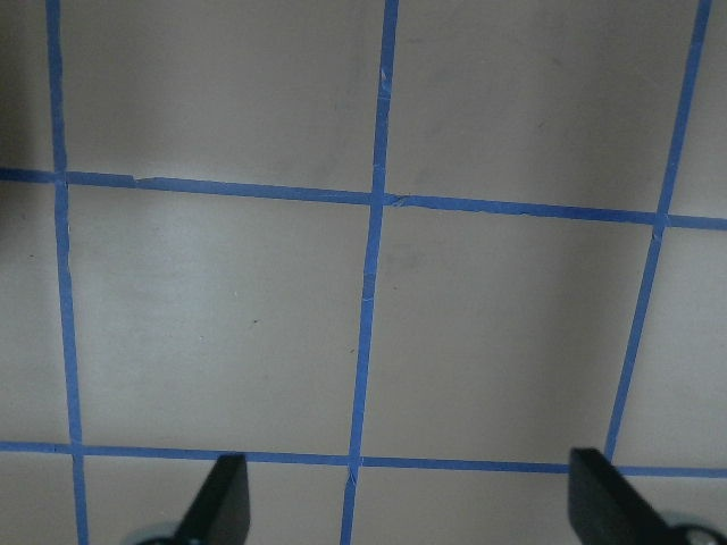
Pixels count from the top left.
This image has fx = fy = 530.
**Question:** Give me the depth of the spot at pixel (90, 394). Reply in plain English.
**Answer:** The camera is separated from the spot at pixel (90, 394) by 456 mm.

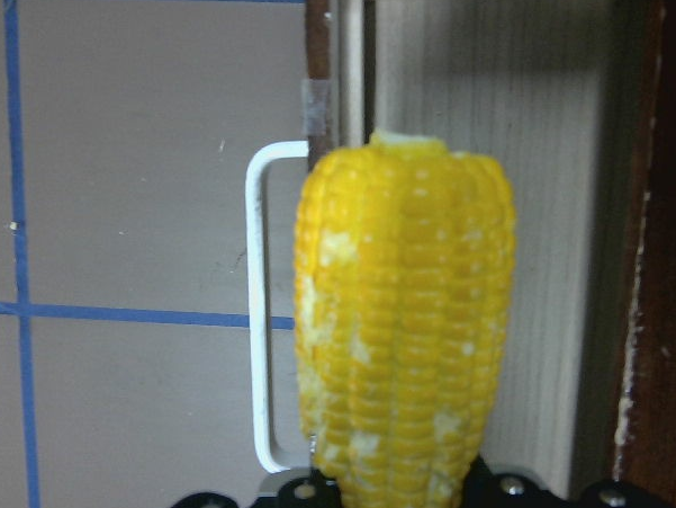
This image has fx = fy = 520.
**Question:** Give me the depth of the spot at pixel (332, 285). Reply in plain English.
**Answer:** The camera is separated from the spot at pixel (332, 285) by 104 mm.

